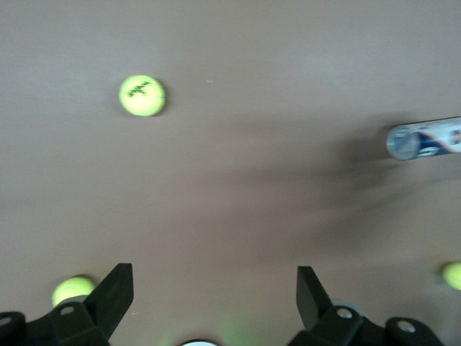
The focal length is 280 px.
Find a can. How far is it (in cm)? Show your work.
Pixel: (425, 139)
Edge pixels: (421, 122), (427, 156)
Span in pixels = √((427 - 421)² + (156 - 122)²) = 35 px
True span ≈ 7.1 cm
Distance = focal length × true span / span in pixels = 280 × 7.1 / 35 = 56.8 cm
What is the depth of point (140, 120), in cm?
52.0
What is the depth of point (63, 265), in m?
0.57
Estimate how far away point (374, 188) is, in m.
0.64
